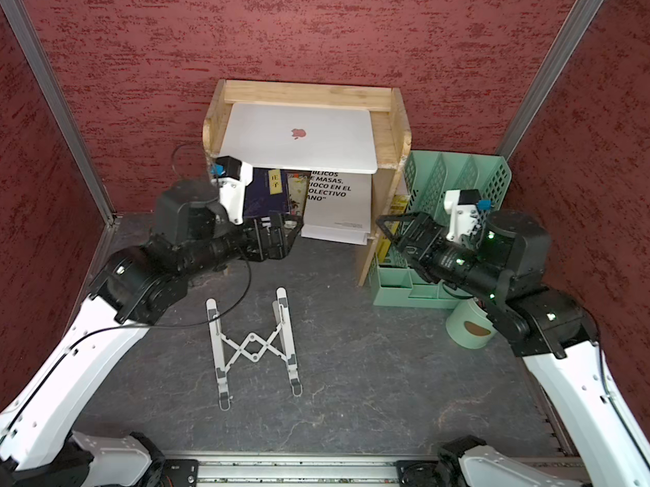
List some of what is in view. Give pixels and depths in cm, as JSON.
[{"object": "silver folding laptop stand", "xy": [253, 346], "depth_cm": 88.0}]
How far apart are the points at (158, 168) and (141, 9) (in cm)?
42.8
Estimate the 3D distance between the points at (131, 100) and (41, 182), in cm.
30.2
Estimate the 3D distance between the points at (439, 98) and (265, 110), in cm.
46.7
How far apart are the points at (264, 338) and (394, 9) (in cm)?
77.9
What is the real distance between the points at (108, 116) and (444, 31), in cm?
84.6
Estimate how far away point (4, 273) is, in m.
0.788
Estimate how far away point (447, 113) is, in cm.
98.9
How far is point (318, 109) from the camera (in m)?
0.827
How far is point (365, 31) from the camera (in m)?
0.826
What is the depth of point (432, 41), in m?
0.848
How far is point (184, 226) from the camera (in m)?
0.417
